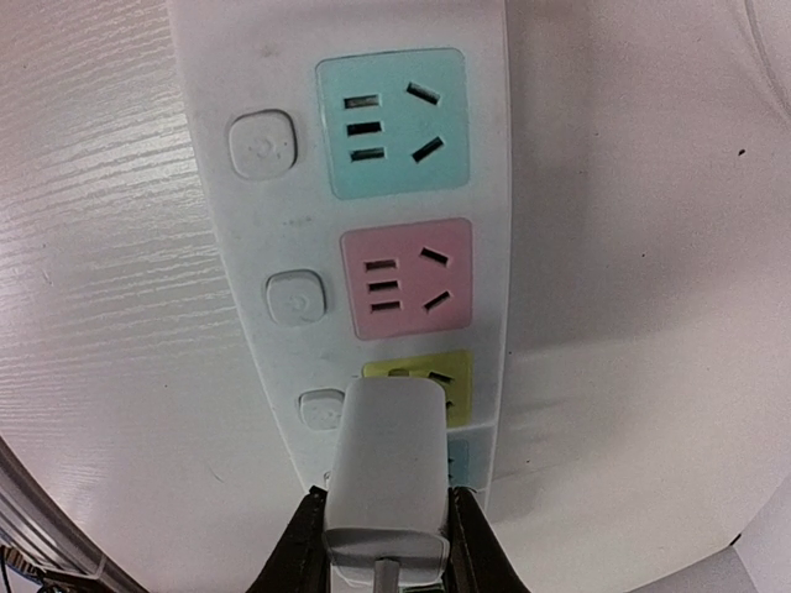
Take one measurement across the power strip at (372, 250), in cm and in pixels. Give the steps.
Real size ≈ 7.5 cm
Edge pixels: (221, 250), (508, 250)
Size in pixels = 508 − 221 = 287 px
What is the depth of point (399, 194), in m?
0.10
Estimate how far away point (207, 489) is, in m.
0.20
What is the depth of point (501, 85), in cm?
8.9
